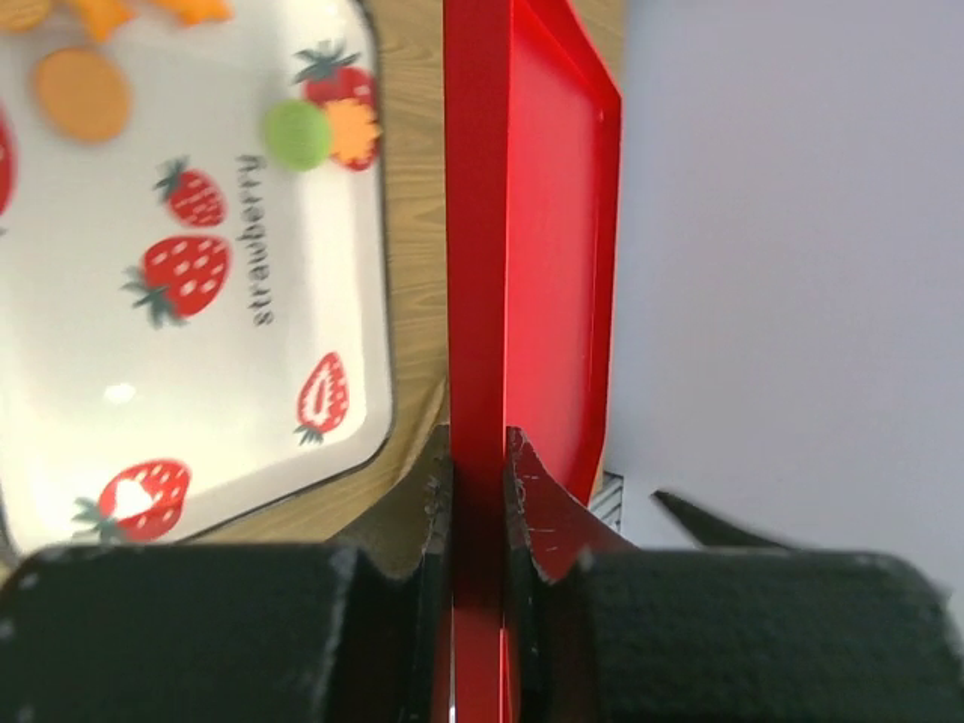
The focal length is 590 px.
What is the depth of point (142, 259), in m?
0.33
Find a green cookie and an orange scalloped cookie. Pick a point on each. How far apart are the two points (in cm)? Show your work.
Green cookie: pixel (295, 124), depth ≈ 38.4 cm
Orange scalloped cookie: pixel (356, 131), depth ≈ 41.4 cm
Offset in the image plane ≈ 3.4 cm
Depth offset = 41.4 - 38.4 = 3.0 cm
Total distance = √(offset in the image plane² + depth offset²) = √(3.4² + 3.0²) = 4.5 cm
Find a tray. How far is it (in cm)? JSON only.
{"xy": [161, 414], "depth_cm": 34.5}
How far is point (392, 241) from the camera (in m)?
0.48
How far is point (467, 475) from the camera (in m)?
0.12
